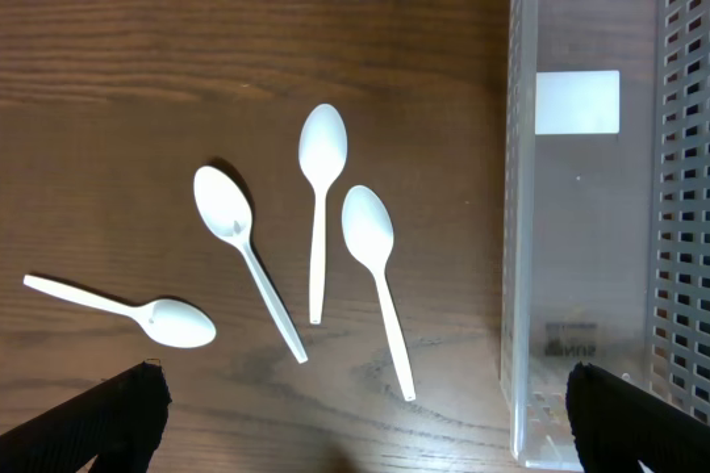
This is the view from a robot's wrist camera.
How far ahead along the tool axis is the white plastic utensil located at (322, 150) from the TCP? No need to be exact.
10 in.

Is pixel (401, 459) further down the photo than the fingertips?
Yes.

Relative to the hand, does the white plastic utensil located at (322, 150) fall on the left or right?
Left.

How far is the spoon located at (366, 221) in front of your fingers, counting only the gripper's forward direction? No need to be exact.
9 in.

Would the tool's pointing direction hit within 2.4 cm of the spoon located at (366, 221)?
No.

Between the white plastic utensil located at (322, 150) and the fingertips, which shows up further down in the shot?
The fingertips.

